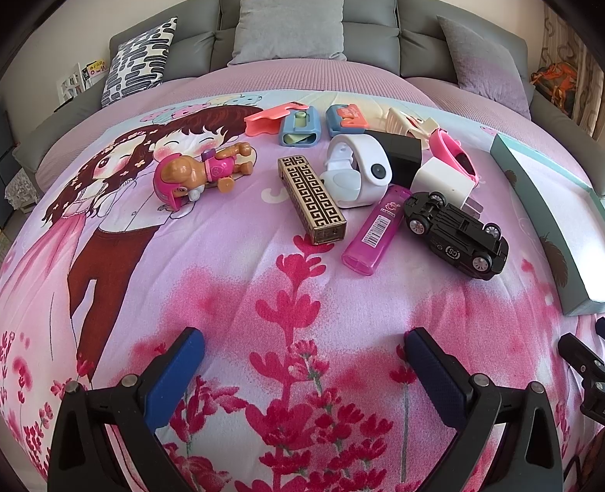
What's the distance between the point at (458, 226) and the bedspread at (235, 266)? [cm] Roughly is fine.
13 cm
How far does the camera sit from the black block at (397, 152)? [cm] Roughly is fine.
16 cm
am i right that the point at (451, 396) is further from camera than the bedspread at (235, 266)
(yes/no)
no
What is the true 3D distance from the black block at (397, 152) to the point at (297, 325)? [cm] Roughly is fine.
14 cm
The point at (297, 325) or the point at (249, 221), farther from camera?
the point at (249, 221)
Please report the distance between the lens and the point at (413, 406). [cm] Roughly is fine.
8 cm
